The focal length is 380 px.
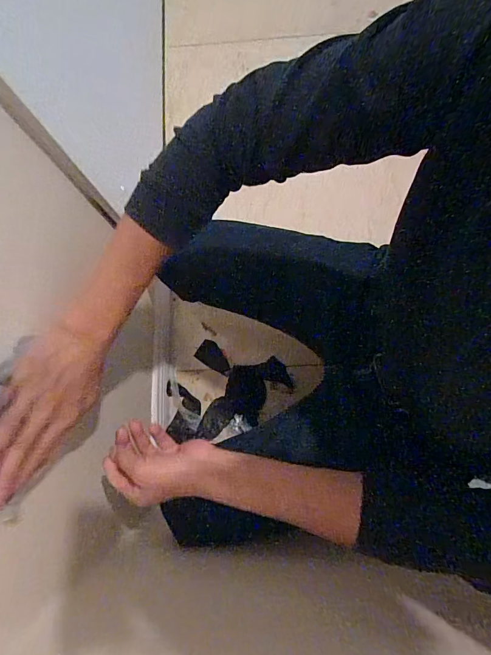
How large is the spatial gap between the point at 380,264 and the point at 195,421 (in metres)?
0.54

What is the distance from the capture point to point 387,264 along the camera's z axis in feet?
1.77

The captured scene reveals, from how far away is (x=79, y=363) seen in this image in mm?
403

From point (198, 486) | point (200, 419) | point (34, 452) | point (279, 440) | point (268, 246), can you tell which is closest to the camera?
point (34, 452)

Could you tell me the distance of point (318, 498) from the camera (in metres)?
0.41

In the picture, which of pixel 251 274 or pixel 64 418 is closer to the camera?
pixel 64 418

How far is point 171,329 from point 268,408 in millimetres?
291

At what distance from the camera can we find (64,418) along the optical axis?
385 mm

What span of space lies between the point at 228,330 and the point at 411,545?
59.5 centimetres

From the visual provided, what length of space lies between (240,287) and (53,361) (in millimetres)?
361

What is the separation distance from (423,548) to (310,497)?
132mm

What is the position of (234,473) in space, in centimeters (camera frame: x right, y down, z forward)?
(-1.2, 16.0, 42.0)

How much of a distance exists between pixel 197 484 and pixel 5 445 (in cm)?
18.8

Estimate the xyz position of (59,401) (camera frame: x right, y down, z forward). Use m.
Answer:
(-0.184, 0.074, 0.381)

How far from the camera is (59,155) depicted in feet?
1.48

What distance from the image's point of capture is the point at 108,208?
57.5cm

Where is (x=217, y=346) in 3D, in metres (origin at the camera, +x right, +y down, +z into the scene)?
(-0.067, 0.044, 0.914)

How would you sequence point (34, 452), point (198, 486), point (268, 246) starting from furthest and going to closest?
point (268, 246), point (198, 486), point (34, 452)

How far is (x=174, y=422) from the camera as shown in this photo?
86.5 cm

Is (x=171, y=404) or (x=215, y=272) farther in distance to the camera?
(x=171, y=404)

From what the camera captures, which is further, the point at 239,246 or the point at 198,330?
the point at 198,330

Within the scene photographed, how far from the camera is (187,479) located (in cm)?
41.1

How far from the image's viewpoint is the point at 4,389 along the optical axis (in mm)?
335
